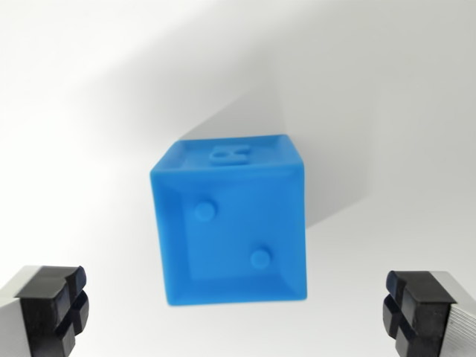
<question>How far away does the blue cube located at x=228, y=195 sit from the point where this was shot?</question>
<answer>13.2 cm</answer>
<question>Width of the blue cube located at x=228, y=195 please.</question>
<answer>5.2 cm</answer>
